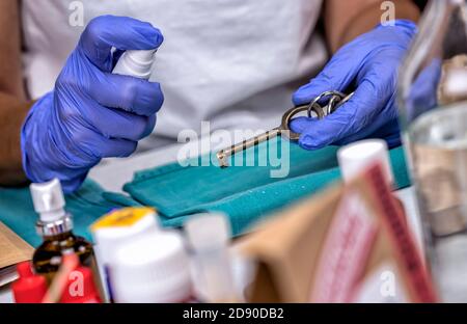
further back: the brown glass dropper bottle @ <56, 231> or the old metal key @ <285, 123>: the old metal key
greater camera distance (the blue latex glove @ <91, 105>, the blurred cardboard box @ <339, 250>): the blue latex glove
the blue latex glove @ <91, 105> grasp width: 101 mm
